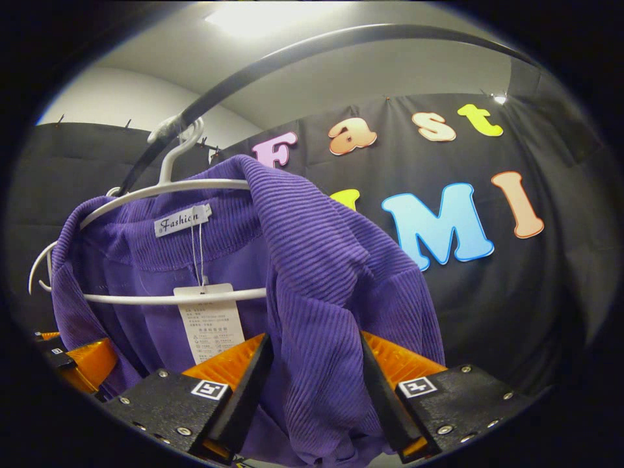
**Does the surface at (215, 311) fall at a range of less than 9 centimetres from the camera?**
No.

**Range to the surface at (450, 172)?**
Its depth is about 61.6 centimetres.

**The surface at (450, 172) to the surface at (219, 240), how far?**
Somewhere around 79.2 centimetres.

